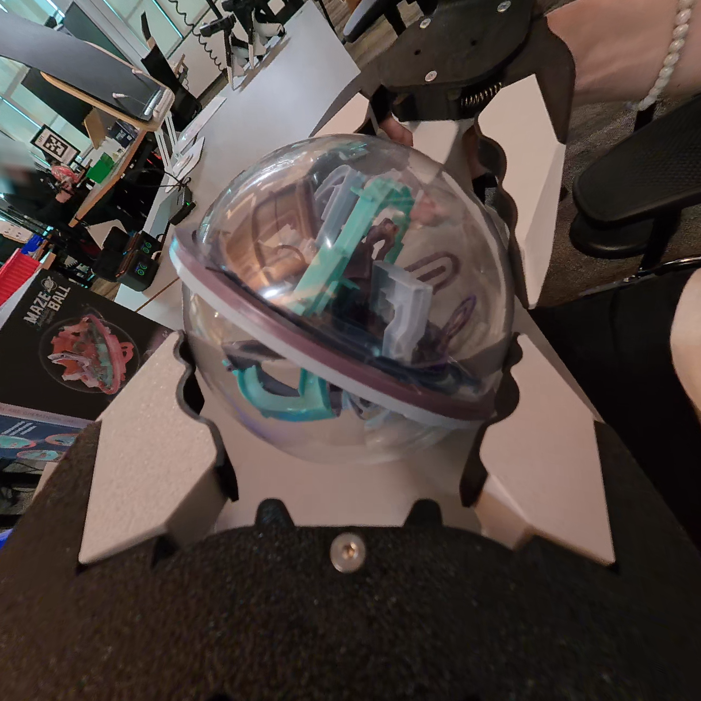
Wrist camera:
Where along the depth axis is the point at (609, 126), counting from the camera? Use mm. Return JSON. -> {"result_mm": 1031}
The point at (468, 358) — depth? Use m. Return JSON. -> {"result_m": 0.100}
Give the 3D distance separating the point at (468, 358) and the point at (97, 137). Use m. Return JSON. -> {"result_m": 3.879}
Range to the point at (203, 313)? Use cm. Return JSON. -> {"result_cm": 10.3}
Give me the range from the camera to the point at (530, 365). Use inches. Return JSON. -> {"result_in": 4.0}
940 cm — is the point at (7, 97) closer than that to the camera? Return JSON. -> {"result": true}
